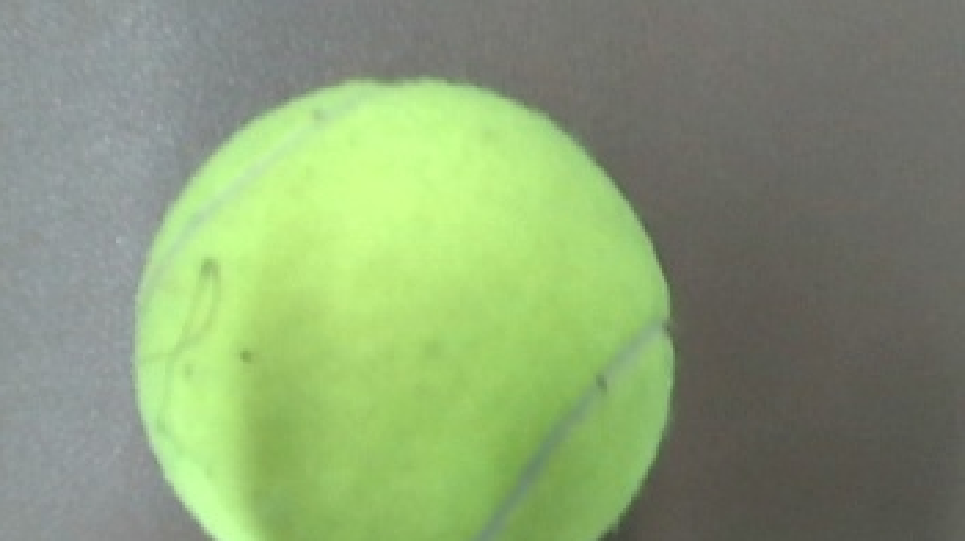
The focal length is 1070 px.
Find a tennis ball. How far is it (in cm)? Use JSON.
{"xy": [406, 346], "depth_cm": 10.7}
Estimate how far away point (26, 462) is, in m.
0.16
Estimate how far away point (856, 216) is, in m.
0.17
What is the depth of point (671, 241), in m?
0.16
